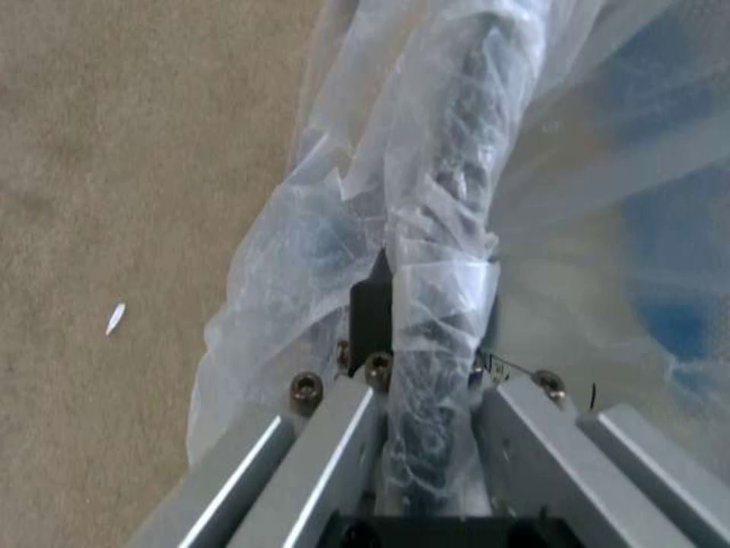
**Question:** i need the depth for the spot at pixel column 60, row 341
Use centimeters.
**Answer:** Approx. 38.9 centimeters.

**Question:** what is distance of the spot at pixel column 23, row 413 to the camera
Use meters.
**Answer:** Approx. 0.374 meters.

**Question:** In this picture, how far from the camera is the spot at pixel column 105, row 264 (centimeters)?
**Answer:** Approx. 40.9 centimeters.

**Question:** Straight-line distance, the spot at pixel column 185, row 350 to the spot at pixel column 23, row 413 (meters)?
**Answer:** Approx. 0.160 meters.

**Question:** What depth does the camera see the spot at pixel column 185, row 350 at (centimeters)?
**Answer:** Approx. 42.3 centimeters.

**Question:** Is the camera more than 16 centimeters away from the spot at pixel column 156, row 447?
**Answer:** Yes.

